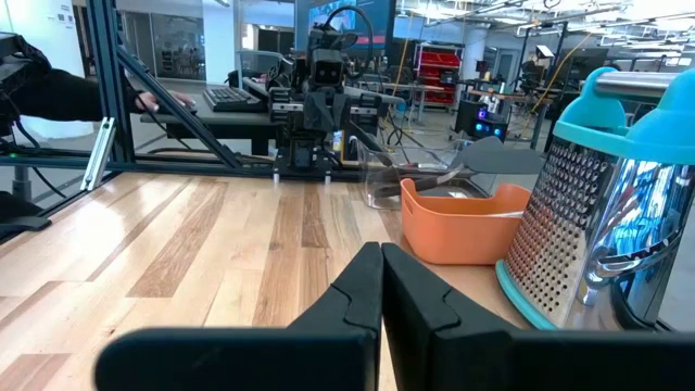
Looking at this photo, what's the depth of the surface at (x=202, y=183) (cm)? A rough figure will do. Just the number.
69
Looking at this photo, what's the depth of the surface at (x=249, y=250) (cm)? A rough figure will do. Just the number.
47
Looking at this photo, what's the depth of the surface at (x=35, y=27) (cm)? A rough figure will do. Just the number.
311
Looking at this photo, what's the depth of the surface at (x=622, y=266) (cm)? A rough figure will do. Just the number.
31
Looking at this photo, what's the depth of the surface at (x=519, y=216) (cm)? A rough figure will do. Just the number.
44
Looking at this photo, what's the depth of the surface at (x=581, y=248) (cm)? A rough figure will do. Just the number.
32
